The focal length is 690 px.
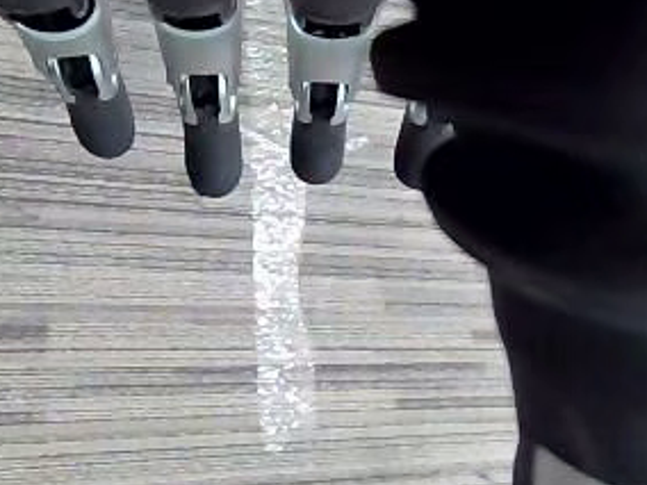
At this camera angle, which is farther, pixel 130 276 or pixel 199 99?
pixel 130 276

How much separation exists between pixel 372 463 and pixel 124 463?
0.717ft

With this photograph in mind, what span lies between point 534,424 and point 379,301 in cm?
55.7

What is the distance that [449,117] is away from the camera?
0.076 meters

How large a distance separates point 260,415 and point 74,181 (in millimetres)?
254

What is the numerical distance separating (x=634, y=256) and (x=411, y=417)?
23.38 inches

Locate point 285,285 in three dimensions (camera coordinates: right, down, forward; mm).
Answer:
(-34, 40, 612)

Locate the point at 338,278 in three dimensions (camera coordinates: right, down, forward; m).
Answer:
(0.014, 0.035, 0.632)

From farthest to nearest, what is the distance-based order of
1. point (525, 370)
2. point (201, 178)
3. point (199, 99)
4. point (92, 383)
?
point (92, 383) → point (201, 178) → point (199, 99) → point (525, 370)

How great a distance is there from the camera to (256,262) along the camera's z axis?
1.989ft

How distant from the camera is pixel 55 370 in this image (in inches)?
20.96

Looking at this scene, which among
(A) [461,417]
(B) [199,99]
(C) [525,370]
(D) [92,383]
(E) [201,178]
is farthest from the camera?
(A) [461,417]

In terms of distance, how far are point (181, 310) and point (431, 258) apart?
252 mm

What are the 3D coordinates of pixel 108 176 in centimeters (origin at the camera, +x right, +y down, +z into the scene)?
(-18.4, -5.6, 57.8)

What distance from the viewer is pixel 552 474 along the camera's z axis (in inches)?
3.55

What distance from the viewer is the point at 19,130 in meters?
0.558

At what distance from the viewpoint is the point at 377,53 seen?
8.2 centimetres

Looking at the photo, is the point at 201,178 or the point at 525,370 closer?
the point at 525,370

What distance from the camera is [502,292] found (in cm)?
8.2

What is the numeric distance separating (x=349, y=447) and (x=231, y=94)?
497 mm

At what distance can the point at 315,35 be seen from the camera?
0.140m

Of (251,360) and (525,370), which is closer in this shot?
(525,370)

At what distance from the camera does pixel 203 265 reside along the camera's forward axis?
23.22 inches
